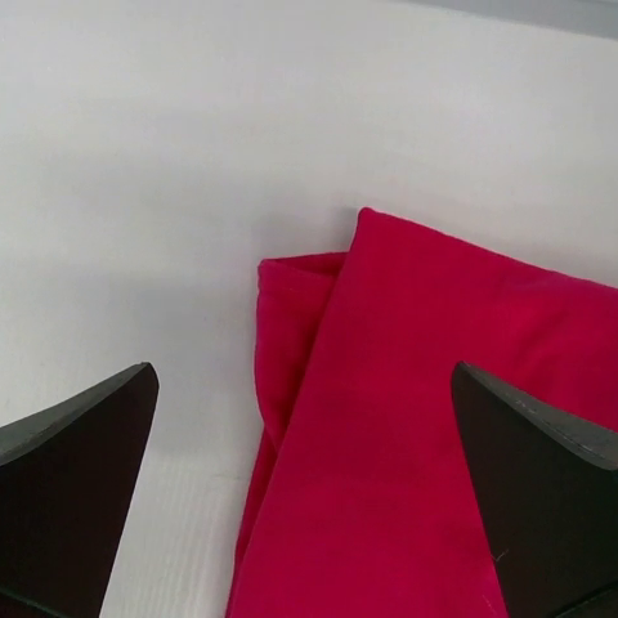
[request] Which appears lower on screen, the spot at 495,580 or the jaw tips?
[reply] the spot at 495,580
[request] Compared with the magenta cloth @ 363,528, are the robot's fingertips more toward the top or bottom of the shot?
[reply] top
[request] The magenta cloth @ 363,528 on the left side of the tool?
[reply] nope
